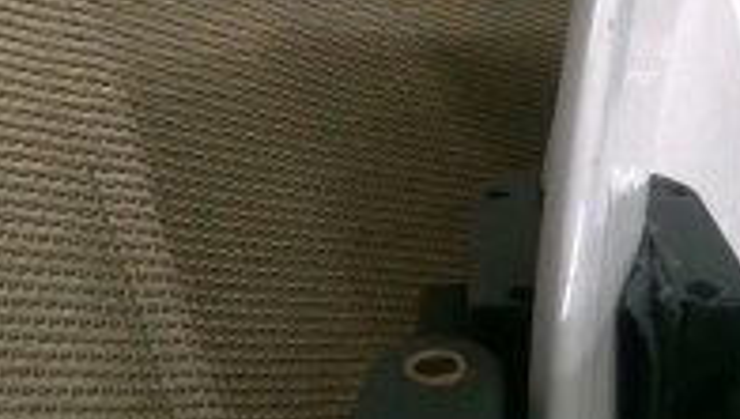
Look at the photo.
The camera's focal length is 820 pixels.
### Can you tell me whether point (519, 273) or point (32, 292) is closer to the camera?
Point (519, 273).

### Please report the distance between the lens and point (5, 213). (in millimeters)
130 millimetres.

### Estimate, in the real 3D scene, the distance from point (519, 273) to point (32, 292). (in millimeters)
76 millimetres.

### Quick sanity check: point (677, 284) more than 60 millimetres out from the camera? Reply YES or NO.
YES.

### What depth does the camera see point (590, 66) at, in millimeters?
71 millimetres.

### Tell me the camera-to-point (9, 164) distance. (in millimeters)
133 millimetres.

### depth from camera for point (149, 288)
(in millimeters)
136 millimetres.

